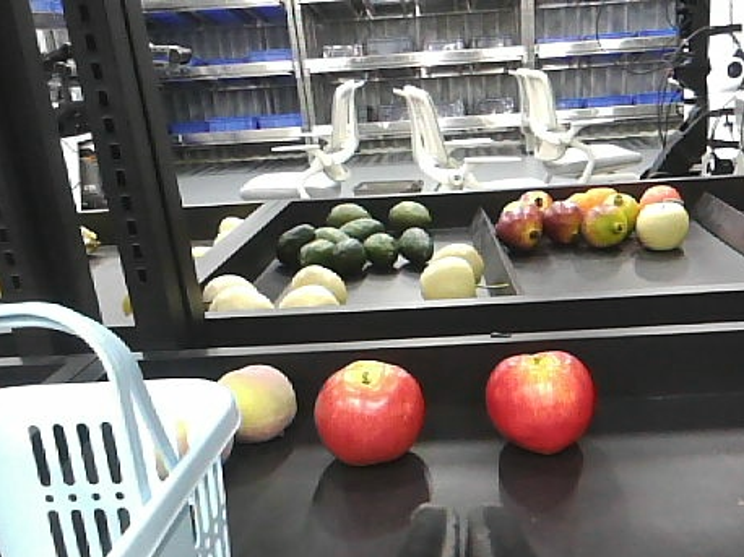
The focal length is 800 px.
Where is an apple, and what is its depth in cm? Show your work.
Position in the image: (541, 393)
Edges: (486, 402), (595, 402)
Size in the image = 595 - 486 = 109 px
Real size ~ 9.7 cm
Distance from the camera = focal length * real size / size in the image = 800 * 9.7 / 109 = 71.2 cm
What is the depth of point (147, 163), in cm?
79.6
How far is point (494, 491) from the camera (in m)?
0.67
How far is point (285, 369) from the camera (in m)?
0.82
